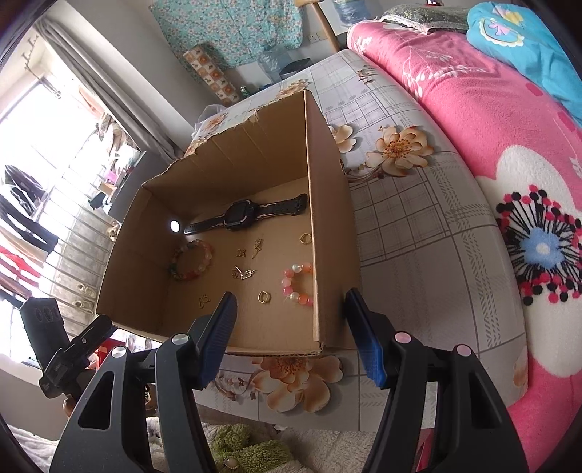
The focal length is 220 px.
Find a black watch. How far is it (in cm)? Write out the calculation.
Pixel: (240, 214)
Endpoints: (242, 199), (248, 228)
Size in pixels = sqrt((248 - 242)^2 + (228 - 199)^2) = 30 px
True size: about 4.1 cm
Depth = focal length * true size / size in pixels = 220 * 4.1 / 30 = 30.1 cm
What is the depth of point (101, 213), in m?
1.889
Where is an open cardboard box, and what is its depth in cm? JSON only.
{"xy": [327, 204], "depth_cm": 13.6}
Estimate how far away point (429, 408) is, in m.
0.106
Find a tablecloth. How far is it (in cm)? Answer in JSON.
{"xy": [411, 225], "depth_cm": 18.3}
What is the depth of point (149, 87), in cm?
118.6
